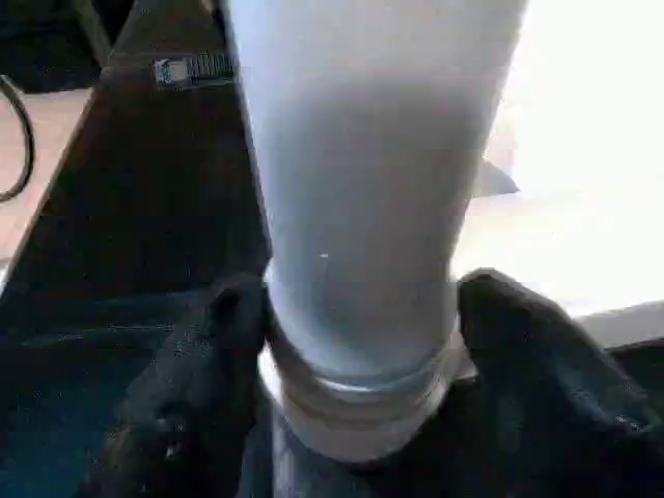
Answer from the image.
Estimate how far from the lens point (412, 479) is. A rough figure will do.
5 in.
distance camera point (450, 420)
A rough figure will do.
6 in.
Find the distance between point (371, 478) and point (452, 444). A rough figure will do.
1 in.
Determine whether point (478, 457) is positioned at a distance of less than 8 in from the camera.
Yes.
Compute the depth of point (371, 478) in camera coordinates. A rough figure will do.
5 in.
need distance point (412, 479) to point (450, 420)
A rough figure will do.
1 in.
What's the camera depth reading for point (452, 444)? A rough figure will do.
5 in.
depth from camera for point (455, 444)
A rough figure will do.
5 in.
